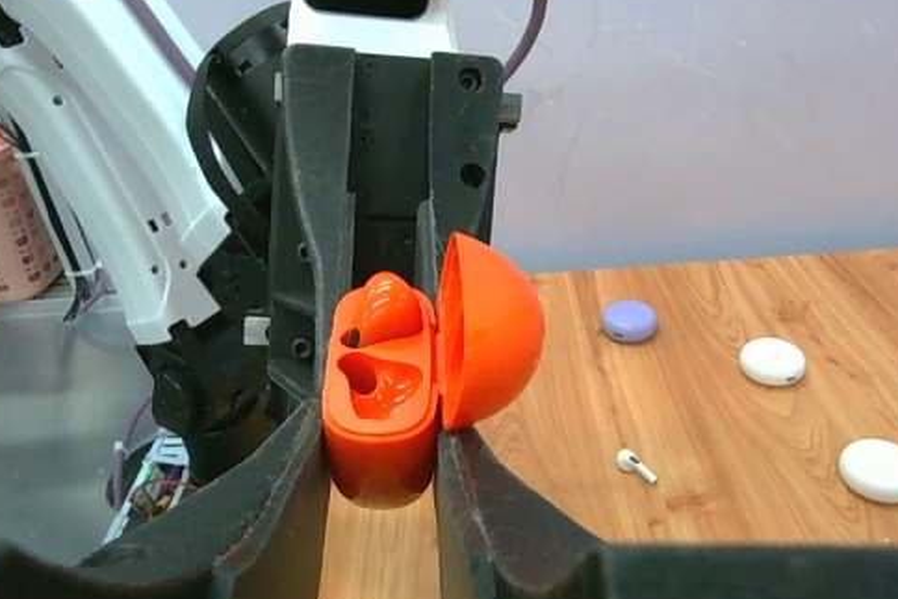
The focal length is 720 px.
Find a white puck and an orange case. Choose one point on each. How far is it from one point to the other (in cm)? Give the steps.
White puck: at (878, 470), depth ≈ 47.2 cm
Orange case: at (412, 366), depth ≈ 13.3 cm
Offset in the image plane ≈ 31.9 cm
Depth offset = 47.2 − 13.3 = 33.9 cm
Total distance = √(offset in the image plane² + depth offset²) = √(31.9² + 33.9²) = 46.5 cm
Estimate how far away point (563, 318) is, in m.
0.691
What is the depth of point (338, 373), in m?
0.134
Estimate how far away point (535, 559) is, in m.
0.073
